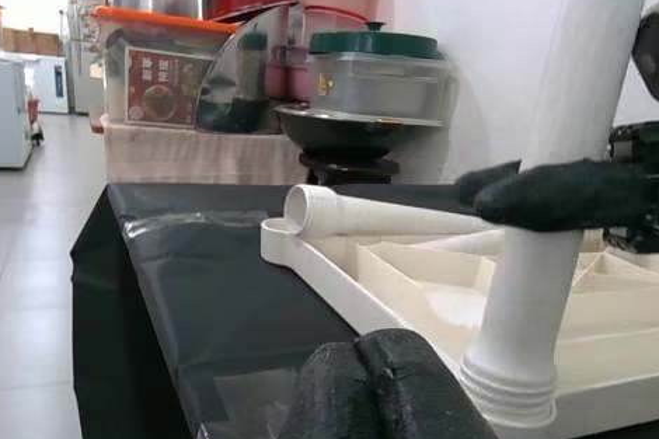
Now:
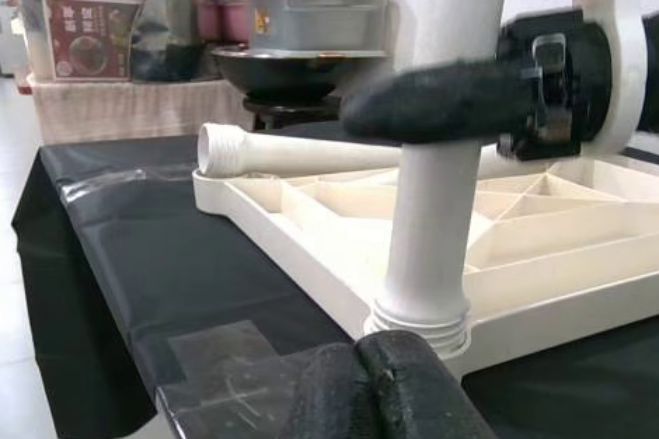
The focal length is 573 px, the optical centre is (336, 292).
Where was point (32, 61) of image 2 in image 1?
[108, 103]
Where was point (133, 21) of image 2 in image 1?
[205, 75]
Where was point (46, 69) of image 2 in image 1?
[120, 112]
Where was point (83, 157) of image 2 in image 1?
[147, 197]
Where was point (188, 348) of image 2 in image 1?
[233, 389]
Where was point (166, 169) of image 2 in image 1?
[224, 214]
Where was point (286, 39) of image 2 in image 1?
[347, 103]
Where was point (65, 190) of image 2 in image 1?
[127, 225]
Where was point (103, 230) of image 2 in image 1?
[160, 267]
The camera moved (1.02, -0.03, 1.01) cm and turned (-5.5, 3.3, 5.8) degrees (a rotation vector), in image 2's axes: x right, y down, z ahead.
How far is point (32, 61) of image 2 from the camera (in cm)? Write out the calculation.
Match in image 1: (108, 103)
Lens distortion: small
Without the rotation = (108, 103) rotated by (5.5, -3.3, -5.8) degrees = (38, 62)
Shift in x = 38 - 32 = 6 px, too small to triangulate
Estimated depth ≈ 134.1 cm
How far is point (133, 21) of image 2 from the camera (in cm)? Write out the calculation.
Match in image 1: (205, 75)
Lens distortion: small
Without the rotation = (205, 75) rotated by (5.5, -3.3, -5.8) degrees = (138, 23)
Shift in x = 138 - 133 = 5 px, too small to triangulate
Estimated depth ≈ 138.4 cm
